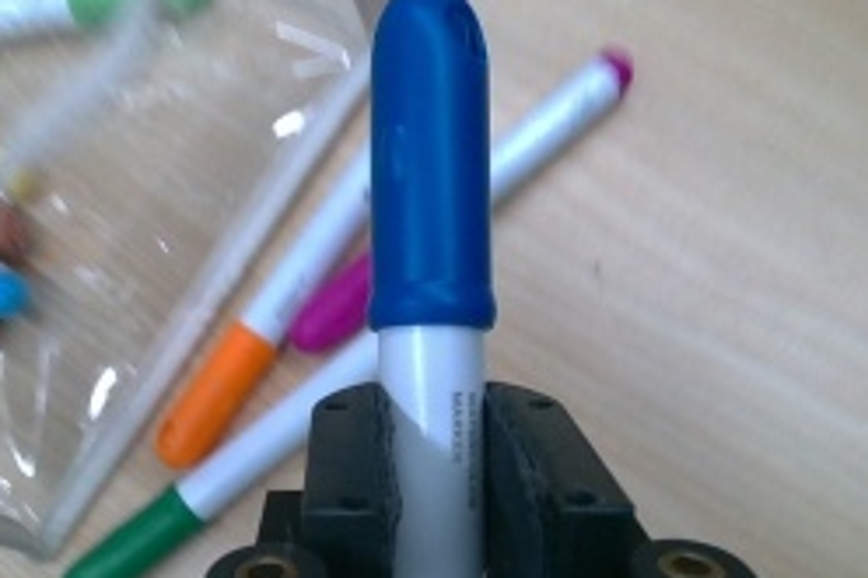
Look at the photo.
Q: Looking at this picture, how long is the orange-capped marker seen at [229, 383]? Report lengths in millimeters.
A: My estimate is 48 millimeters.
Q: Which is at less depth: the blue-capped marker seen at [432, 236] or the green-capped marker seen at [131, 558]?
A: The blue-capped marker is closer.
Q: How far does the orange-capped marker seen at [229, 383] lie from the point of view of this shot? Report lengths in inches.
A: Looks like 9 inches.
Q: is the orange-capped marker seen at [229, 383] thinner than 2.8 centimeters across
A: Yes
